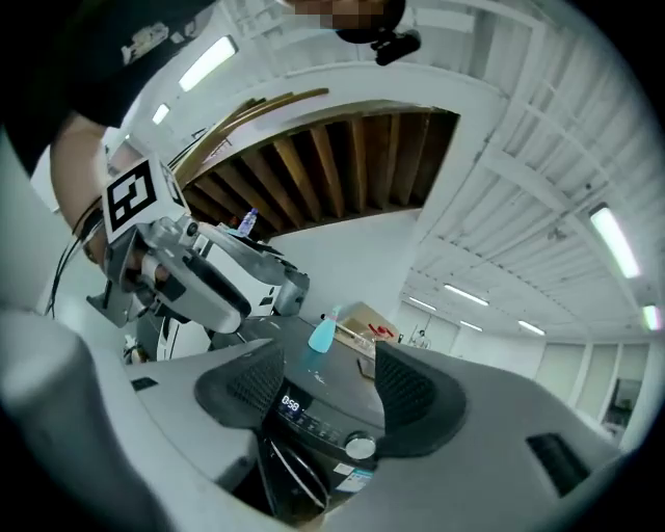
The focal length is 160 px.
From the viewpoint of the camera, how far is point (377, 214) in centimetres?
196.3

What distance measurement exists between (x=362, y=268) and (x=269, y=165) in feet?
4.92

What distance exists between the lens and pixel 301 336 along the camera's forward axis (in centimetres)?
62.5

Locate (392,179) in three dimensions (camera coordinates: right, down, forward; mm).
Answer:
(656, -952, 1559)

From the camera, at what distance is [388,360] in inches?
2.96

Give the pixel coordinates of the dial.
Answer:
(360, 449)

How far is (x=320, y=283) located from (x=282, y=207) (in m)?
1.00

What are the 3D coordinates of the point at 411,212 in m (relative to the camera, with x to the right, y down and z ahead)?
(1.092, -0.722, 1.982)

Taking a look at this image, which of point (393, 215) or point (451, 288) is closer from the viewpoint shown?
point (393, 215)

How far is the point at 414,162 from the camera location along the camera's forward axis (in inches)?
48.30

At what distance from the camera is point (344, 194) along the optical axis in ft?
5.77

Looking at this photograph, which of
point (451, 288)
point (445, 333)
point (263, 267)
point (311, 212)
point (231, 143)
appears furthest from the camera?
point (445, 333)

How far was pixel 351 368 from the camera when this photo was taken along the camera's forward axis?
520 millimetres

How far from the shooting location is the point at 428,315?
6438mm

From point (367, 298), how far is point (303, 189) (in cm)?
142.9

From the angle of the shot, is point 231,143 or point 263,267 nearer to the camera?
point 263,267

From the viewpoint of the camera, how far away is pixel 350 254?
1.96m

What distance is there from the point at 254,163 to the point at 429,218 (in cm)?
205.6
